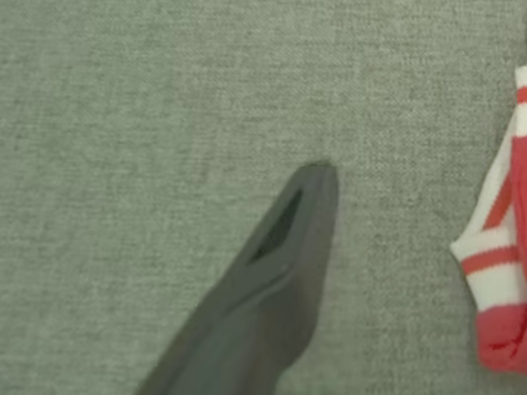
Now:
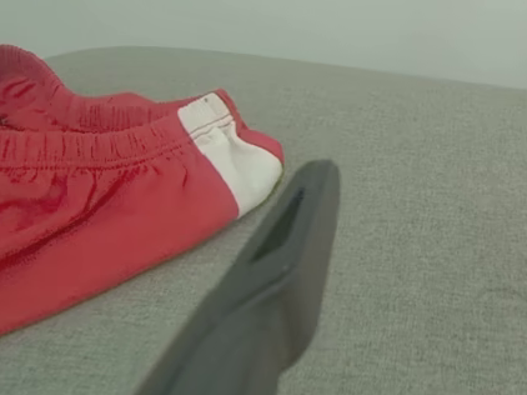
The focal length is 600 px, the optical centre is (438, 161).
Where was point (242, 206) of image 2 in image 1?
out of view
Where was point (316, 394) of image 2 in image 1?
[114, 52]
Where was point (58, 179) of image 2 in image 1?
out of view
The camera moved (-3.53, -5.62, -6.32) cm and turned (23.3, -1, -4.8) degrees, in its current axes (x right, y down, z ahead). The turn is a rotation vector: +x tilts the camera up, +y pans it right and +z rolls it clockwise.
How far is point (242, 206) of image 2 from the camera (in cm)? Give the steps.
Same point in image 1: out of view, so can't triangulate
Depth by eye ≈ 27.9 cm
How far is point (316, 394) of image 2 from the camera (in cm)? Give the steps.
Same point in image 1: (114, 52)
Lens distortion: small
With the camera's turn undone = (114, 52) rotated by (-23.3, 1, 4.8) degrees = (127, 273)
Parallax in x = 127 − 316 = -189 px
Pixels from centre = 127 − 438 = -311 px
Depth = (focal length × move right − pixels from centre × move ahead) ÷ parallax = (600 × (-3.53) − (-311) × (-6.32)) ÷ (-189) = (-2118 − 1965.52) ÷ (-189) = -4083.52 ÷ (-189) = 21.6 cm
